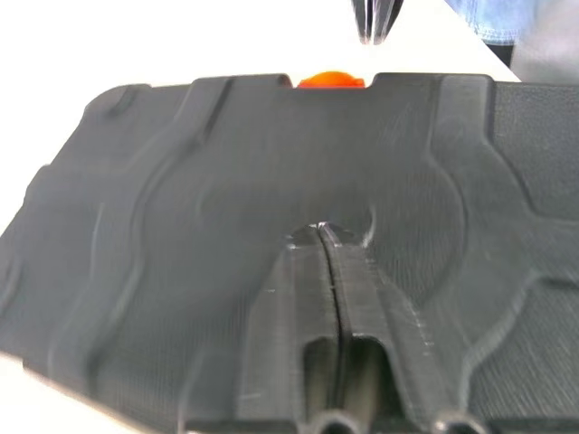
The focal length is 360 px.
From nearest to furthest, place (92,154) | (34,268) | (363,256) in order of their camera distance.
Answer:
1. (363,256)
2. (34,268)
3. (92,154)

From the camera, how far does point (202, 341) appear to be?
0.108m

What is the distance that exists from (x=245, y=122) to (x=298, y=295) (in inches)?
4.23

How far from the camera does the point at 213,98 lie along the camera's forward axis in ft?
0.541

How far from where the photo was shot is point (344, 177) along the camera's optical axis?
12.8cm

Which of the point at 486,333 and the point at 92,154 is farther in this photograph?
the point at 92,154

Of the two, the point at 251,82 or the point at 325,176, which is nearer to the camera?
the point at 325,176

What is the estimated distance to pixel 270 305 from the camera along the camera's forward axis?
0.214 ft

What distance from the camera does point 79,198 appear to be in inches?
6.26

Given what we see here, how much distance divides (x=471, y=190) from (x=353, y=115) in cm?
5.3

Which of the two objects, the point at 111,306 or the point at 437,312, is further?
the point at 111,306

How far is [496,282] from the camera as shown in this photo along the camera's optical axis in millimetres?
97

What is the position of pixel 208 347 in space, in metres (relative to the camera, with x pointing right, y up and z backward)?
(-0.025, -0.039, -0.106)

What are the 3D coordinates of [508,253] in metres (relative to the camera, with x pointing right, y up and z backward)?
(0.062, -0.010, -0.101)

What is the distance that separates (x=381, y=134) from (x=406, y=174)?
2.0cm

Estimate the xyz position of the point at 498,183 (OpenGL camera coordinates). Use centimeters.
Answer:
(6.7, 1.1, -11.5)

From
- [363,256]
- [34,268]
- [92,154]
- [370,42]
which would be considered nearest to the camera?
[363,256]

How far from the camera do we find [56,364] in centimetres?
11.8

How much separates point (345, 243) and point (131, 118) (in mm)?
141

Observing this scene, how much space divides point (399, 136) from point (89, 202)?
0.134 metres

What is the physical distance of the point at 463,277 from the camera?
10.0 cm

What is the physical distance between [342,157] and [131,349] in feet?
0.320

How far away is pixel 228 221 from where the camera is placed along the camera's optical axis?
0.431 ft
